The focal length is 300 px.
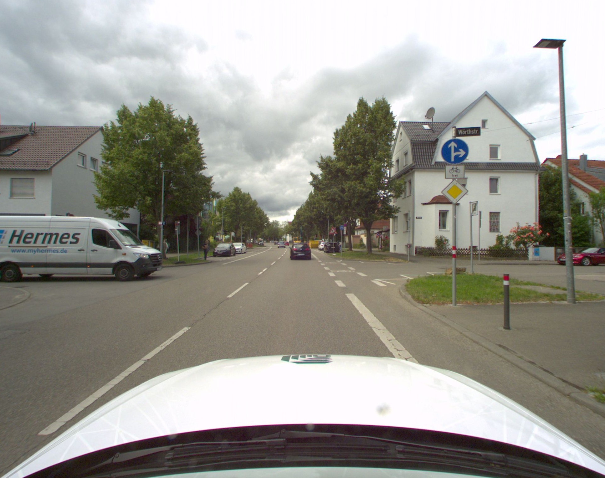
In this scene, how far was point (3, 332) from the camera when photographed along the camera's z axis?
17.3 ft

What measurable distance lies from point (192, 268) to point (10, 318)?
1169 centimetres

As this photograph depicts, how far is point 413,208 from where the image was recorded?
1061 inches

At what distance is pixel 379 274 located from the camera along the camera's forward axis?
13.9 meters

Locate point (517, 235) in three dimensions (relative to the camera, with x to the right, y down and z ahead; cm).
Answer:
(1755, -28, 2475)

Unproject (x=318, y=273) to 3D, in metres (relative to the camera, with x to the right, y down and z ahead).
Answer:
(0.79, 1.61, 14.57)

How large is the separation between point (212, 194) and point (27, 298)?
13811 millimetres

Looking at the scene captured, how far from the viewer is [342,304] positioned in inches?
288

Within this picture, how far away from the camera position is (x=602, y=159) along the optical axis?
3537 centimetres

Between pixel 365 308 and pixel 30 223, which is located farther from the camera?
pixel 30 223

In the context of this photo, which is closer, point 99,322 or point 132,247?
point 99,322

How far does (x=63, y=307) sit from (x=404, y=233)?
1055 inches

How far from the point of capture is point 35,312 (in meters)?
6.72

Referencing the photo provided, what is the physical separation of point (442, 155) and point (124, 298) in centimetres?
894

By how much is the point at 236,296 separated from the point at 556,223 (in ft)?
114

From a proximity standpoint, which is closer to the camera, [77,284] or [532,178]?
[77,284]

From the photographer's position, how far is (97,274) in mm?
12084

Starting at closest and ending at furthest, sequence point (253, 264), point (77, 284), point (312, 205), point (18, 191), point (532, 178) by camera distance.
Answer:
point (77, 284) → point (253, 264) → point (18, 191) → point (532, 178) → point (312, 205)

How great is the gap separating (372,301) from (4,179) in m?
28.2

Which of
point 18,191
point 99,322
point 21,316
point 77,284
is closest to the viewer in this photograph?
point 99,322

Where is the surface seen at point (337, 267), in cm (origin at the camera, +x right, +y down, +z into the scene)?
(202, 164, 1748)

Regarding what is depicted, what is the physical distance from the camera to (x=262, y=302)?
7.59 metres

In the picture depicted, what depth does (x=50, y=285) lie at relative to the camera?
11.3 metres
